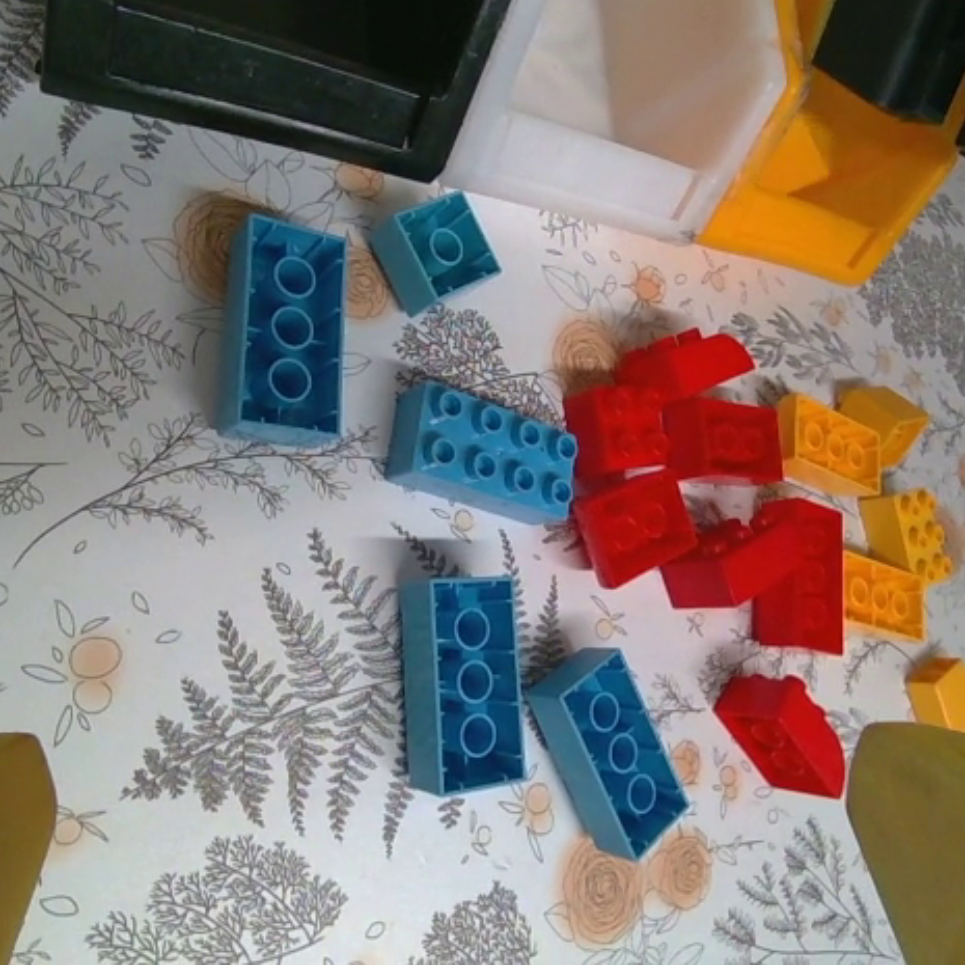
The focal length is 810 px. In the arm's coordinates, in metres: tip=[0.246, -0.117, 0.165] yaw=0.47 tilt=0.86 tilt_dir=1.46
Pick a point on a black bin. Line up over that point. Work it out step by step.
Black bin: at (285, 52)
Going straight down, the gripper lands at: (152, 707)
Gap right in the image ~ 0.013 m
Gap up in the image ~ 0.177 m
Image right, in the arm's axes = (cos(yaw), sin(yaw)) = (cos(0.47), sin(0.47)) = (0.892, 0.453)
Image up, in the arm's axes = (-sin(yaw), cos(yaw)) = (-0.453, 0.892)
Move = gap right * image right + gap up * image up = 0.013 * (0.892, 0.453) + 0.177 * (-0.453, 0.892) = (-0.069, 0.164) m
Goal = tip + move = (0.246, -0.117) + (-0.069, 0.164) = (0.177, 0.047) m
Length of the move = sqrt((-0.069)**2 + 0.164**2) = 0.178 m
Already lined up (within 0.02 m)? 0.178 >= 0.02, so no
